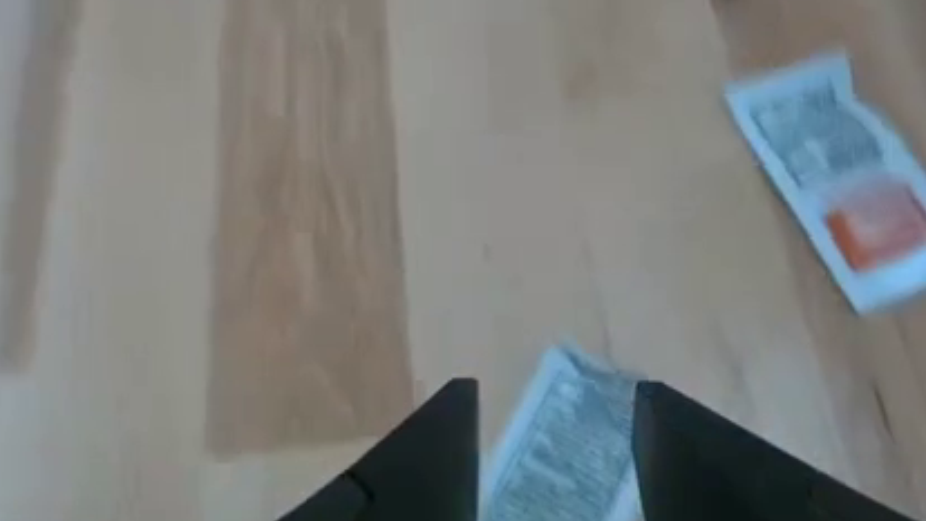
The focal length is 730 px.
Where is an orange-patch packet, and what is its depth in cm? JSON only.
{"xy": [857, 182], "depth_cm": 17.0}
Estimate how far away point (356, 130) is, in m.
0.187
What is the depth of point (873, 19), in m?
0.190
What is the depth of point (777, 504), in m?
0.068
